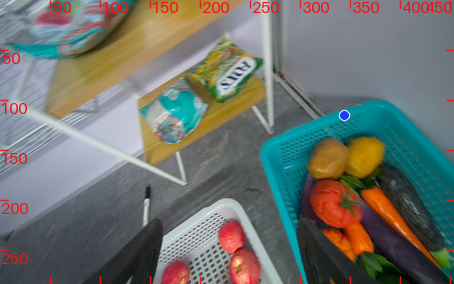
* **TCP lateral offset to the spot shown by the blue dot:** Right by 23 centimetres.
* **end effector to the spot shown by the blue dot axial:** 23 centimetres.
